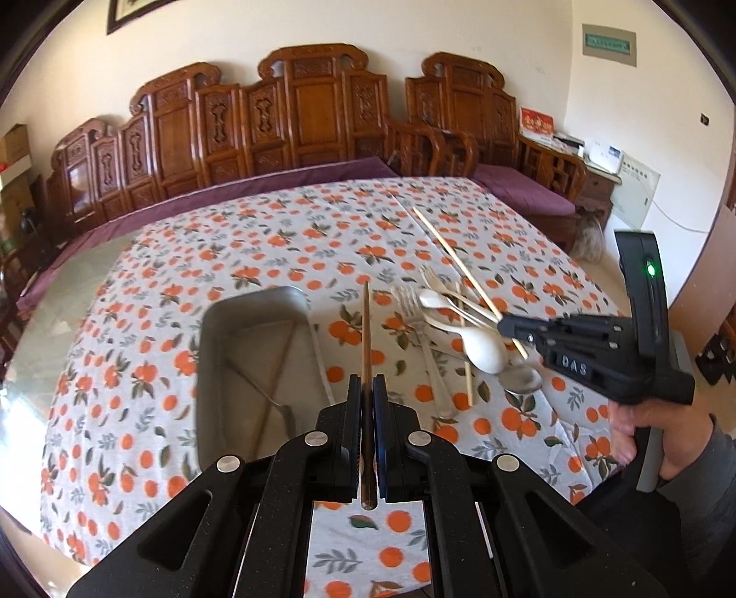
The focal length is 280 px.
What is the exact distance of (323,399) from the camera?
0.272 m

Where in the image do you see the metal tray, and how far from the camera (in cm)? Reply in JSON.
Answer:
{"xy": [257, 304], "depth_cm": 31.5}

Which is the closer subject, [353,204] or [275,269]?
[275,269]

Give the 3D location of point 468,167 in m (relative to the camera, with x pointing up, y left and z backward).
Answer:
(0.493, -0.342, -0.826)

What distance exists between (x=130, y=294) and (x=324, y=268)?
375 millimetres

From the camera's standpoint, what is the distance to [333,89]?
1010 mm

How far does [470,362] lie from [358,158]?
123.3 centimetres

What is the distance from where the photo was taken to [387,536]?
178 mm

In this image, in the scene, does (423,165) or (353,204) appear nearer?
(353,204)

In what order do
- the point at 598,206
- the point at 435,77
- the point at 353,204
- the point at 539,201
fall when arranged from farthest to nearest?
the point at 598,206, the point at 435,77, the point at 539,201, the point at 353,204

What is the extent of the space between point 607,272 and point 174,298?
2.085 m

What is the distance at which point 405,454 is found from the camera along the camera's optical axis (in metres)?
0.073

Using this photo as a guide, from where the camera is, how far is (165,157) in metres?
0.958

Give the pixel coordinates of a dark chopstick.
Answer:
(366, 331)

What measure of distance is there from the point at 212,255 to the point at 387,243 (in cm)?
31.9

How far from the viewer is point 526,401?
0.870 ft

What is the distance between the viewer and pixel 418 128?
2.760 feet

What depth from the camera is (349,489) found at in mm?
62

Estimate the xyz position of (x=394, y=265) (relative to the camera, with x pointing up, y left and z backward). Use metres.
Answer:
(0.074, -0.041, -0.431)
